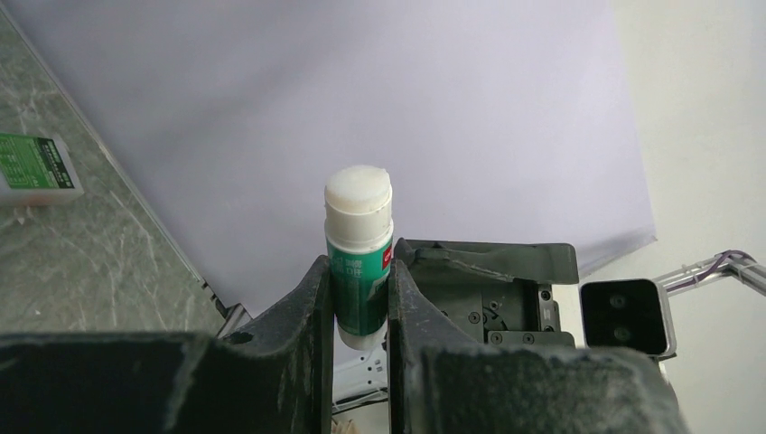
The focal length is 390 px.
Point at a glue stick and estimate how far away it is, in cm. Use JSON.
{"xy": [358, 189], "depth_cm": 9.8}
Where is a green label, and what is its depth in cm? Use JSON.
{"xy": [32, 167], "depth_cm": 49.1}
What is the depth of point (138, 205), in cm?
68.6
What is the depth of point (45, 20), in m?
0.648
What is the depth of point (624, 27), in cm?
68.8
